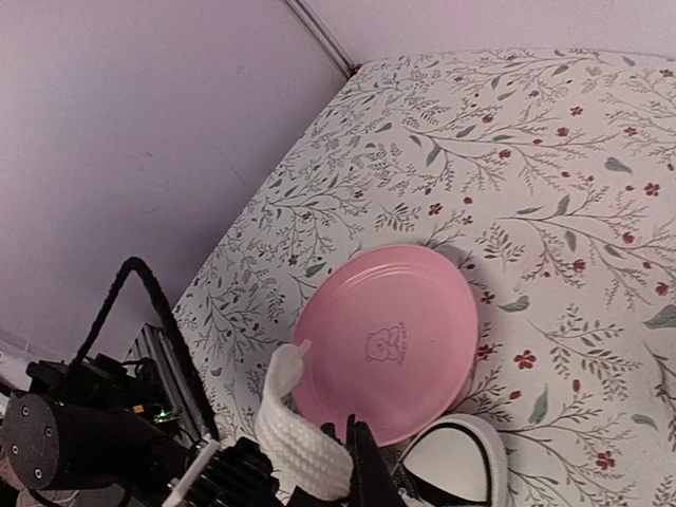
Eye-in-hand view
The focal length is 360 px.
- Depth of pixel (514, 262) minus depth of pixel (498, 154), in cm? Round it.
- approx. -8 cm
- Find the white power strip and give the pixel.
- I don't see any white power strip in this image.
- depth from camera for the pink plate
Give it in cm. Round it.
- approx. 33 cm
